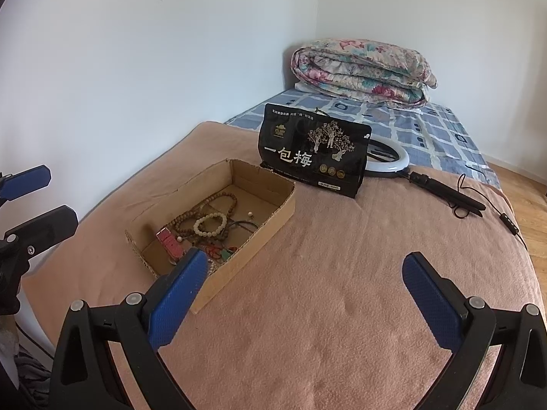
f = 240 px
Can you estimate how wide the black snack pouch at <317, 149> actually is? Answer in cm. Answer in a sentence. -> Side to side, the width of the black snack pouch at <317, 149> is about 14.5 centimeters.
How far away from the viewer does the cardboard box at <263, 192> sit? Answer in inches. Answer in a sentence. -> In camera coordinates, the cardboard box at <263, 192> has a depth of 17.6 inches.
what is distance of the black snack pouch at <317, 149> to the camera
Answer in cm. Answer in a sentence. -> The black snack pouch at <317, 149> is at a depth of 47.8 centimeters.
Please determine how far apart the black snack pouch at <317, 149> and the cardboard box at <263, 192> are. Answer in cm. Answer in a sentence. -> distance from the black snack pouch at <317, 149> to the cardboard box at <263, 192> is roughly 13.9 centimeters
